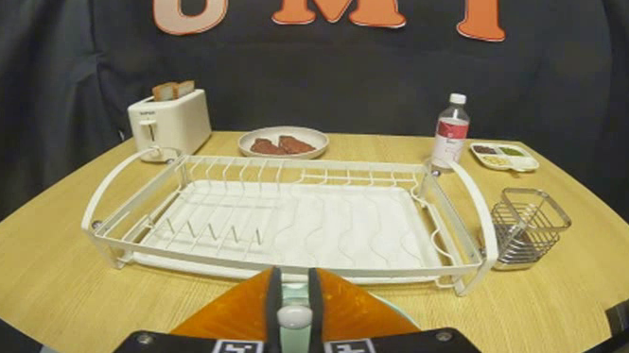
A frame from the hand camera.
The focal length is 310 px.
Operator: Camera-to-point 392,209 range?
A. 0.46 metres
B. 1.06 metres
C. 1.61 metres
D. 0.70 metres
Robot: A
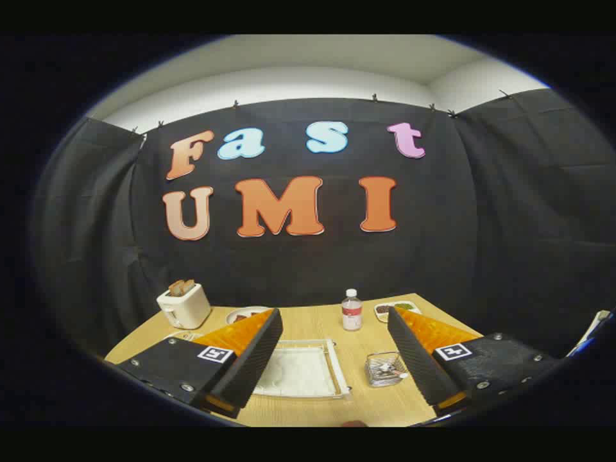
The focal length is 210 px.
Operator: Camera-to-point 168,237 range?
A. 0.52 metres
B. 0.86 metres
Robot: B
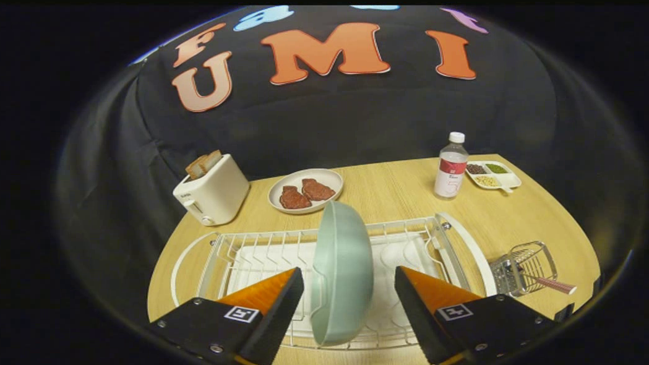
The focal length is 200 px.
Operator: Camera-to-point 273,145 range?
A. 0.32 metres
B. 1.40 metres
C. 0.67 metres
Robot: C
